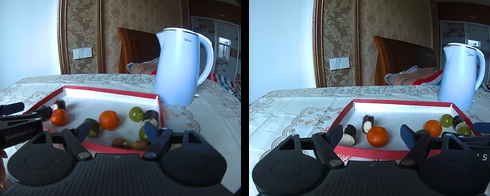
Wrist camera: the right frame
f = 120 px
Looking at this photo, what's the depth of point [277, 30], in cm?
57.2 centimetres
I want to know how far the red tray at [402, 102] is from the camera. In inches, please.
13.7 inches
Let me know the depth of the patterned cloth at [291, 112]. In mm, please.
352 millimetres
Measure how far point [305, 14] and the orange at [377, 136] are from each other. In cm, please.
92.0 centimetres
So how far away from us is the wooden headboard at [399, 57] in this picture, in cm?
134.3 centimetres
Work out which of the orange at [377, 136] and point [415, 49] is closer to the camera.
the orange at [377, 136]
